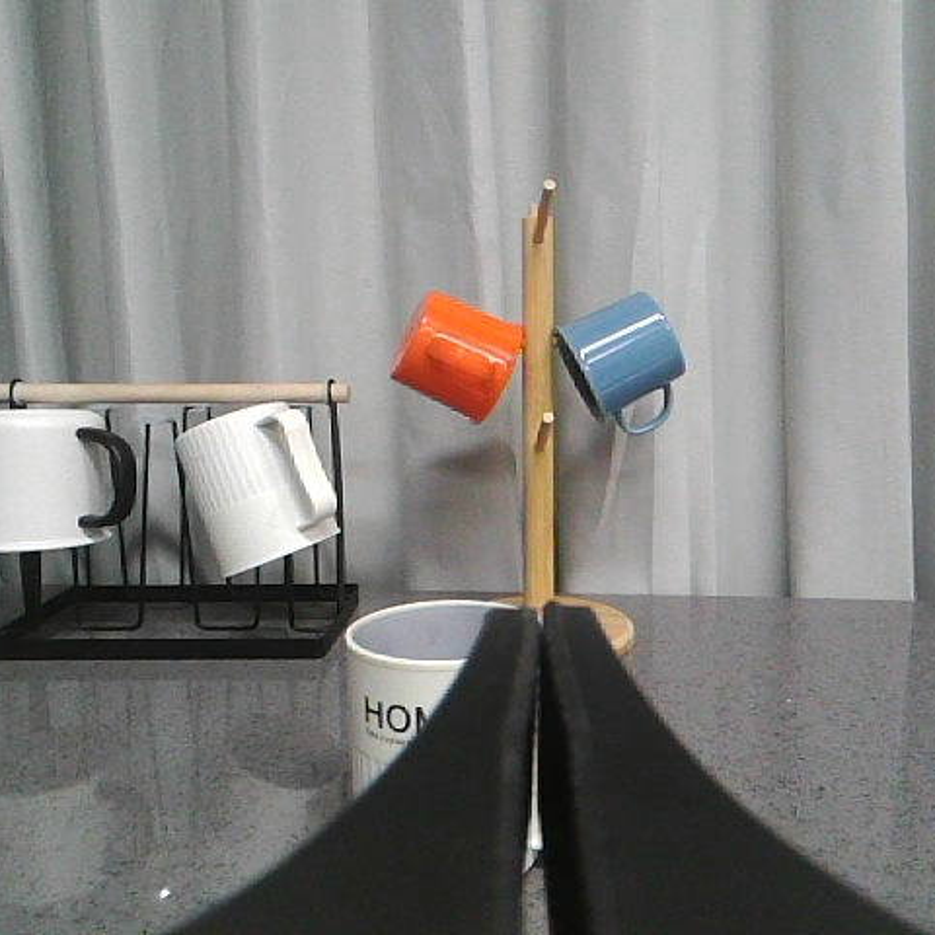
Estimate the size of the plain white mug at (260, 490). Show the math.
Physical size ≈ 9.8 cm
Edges: (231, 413), (284, 554)
Size in pixels = √((284 - 231)² + (554 - 413)²) = 151 px
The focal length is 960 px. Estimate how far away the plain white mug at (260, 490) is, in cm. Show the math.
Distance from the camera = focal length · physical size / size in pixels = 960 · 9.8 / 151 = 62.3 cm
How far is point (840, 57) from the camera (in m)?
0.71
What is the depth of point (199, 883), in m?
0.39
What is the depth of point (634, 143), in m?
0.74
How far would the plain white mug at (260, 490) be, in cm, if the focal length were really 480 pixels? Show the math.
Distance from the camera = focal length · physical size / size in pixels = 480 · 9.8 / 151 = 31.2 cm
